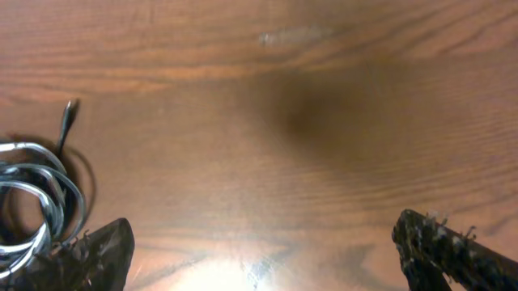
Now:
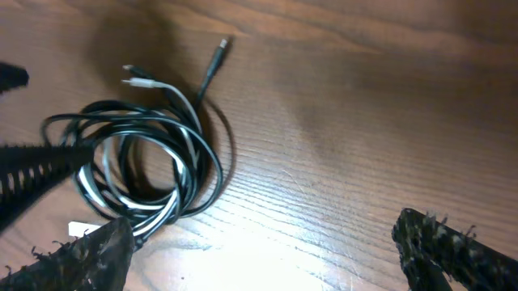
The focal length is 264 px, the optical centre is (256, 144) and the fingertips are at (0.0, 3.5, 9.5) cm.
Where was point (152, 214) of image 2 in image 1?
[24, 252]
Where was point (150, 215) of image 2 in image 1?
[22, 253]
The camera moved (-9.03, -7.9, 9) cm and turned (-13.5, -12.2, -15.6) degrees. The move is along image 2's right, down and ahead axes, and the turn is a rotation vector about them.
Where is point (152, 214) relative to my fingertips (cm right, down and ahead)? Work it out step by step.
Same point in image 1: (24, 252)
Lens distortion: small
With the camera's turn undone = (24, 252) rotated by (13.5, 12.2, 15.6) degrees = (106, 128)
Parallax in y = 128 − 214 = -86 px
Pixels from centre = 128 − 144 = -16 px
Depth = (focal length × move down − pixels from centre × move ahead) ÷ parallax = (264 × (-7.9) − (-16) × 9) ÷ (-86) = (-2085.6 − (-144)) ÷ (-86) = -1941.6 ÷ (-86) = 22.6 cm
Right of the camera = (x − centre x) × depth ÷ focal length = (152 − 256) × 22.6 ÷ 264 = -8.9 cm
Down from the camera = (y − centre y) × depth ÷ focal length = (214 − 144) × 22.6 ÷ 264 = 6.0 cm
From the fingertips = (right, down, depth) − fingertips = (-8.9, 6.0, 22.6) − (0.0, 3.5, 9.5) = (-8.9, 2.5, 13.1) cm
Is that point where the fingertips would close? no
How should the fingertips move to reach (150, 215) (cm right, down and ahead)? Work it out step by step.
Same point in image 1: (22, 253)
Lens distortion: small
With the camera's turn undone = (22, 253) rotated by (13.5, 12.2, 15.6) degrees = (105, 129)
Parallax in y = 129 − 215 = -86 px
Pixels from centre = 129 − 144 = -15 px
Depth = (focal length × move down − pixels from centre × move ahead) ÷ parallax = (264 × (-7.9) − (-15) × 9) ÷ (-86) = (-2085.6 − (-135)) ÷ (-86) = -1950.6 ÷ (-86) = 22.7 cm
Right of the camera = (x − centre x) × depth ÷ focal length = (150 − 256) × 22.7 ÷ 264 = -9.1 cm
Down from the camera = (y − centre y) × depth ÷ focal length = (215 − 144) × 22.7 ÷ 264 = 6.1 cm
From the fingertips = (right, down, depth) − fingertips = (-9.1, 6.1, 22.7) − (0.0, 3.5, 9.5) = (-9.1, 2.6, 13.2) cm
Is that point where the fingertips would close? no
